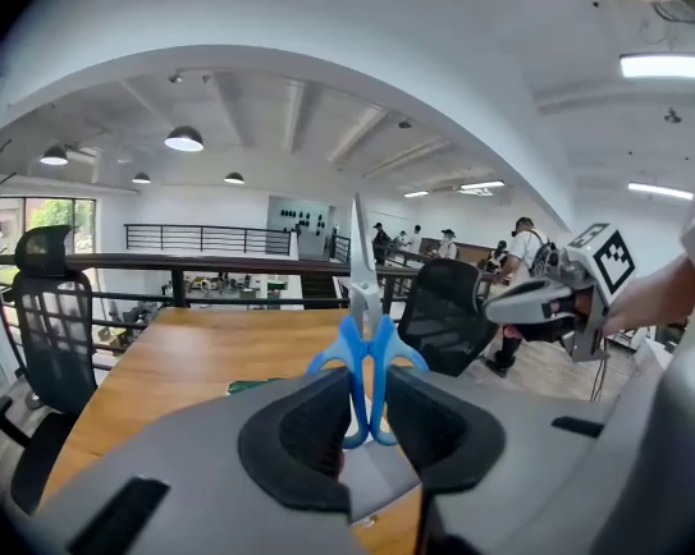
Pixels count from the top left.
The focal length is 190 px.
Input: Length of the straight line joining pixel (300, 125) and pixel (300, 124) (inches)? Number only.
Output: 3
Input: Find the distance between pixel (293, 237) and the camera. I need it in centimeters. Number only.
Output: 623
